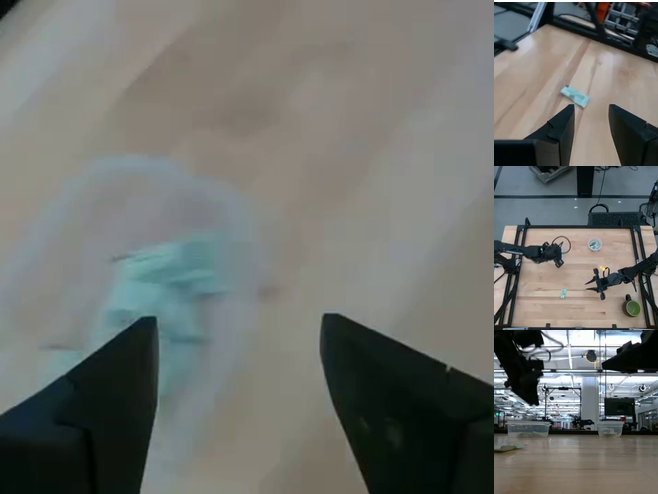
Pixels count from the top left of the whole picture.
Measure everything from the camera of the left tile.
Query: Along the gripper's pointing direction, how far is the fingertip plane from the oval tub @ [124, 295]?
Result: 98 mm
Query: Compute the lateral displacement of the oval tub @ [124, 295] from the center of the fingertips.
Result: left by 45 mm
